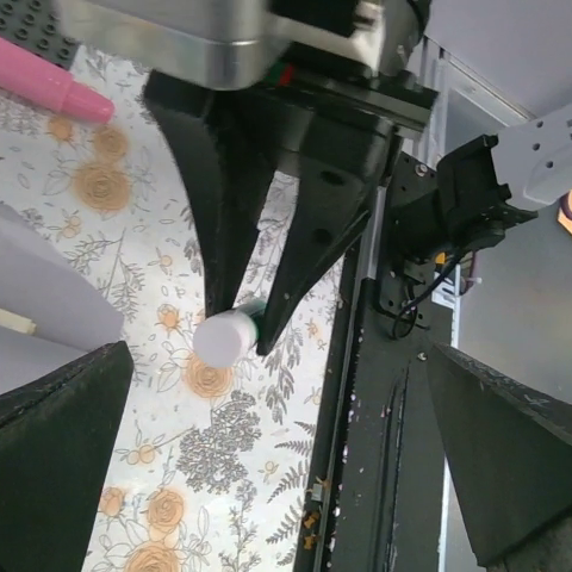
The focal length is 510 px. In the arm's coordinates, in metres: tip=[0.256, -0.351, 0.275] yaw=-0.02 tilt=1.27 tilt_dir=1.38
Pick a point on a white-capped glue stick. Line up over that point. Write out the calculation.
White-capped glue stick: at (225, 336)
Spot straight below the gripper: (102, 429)
Error right in the picture ≈ 0.002 m
Error up in the picture ≈ 0.016 m
Picture right, in the arm's axes = (cos(yaw), sin(yaw)) = (cos(-0.02), sin(-0.02)) = (1.000, -0.020)
Picture up, in the arm's axes = (-sin(yaw), cos(yaw)) = (0.020, 1.000)
Move = error right × picture right + error up × picture up = 0.002 × (1.000, -0.020) + 0.016 × (0.020, 1.000) = (0.002, 0.016) m
New position = tip + move = (0.256, -0.351) + (0.002, 0.016) = (0.258, -0.335) m
Length of the move = √(0.002² + 0.016²) = 0.016 m
Lined up before the move (within 0.02 m)? 0.016 < 0.02, so yes
